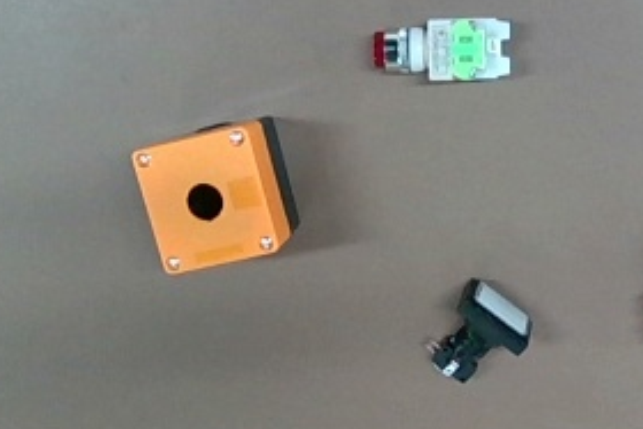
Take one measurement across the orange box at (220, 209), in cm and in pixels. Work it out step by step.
Real size ~ 7.7 cm
Opposite edges: (200, 132), (234, 261)
Size in the image = sqrt((234 - 200)**2 + (261 - 132)**2) = 133 px
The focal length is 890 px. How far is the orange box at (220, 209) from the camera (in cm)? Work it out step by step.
Distance from the camera = focal length * real size / size in the image = 890 * 7.7 / 133 = 51.5 cm
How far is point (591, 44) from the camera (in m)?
0.555
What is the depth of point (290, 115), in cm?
57.0
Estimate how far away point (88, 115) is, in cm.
57.5
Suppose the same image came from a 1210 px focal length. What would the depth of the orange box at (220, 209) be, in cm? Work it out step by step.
Distance from the camera = focal length * real size / size in the image = 1210 * 7.7 / 133 = 70.1 cm
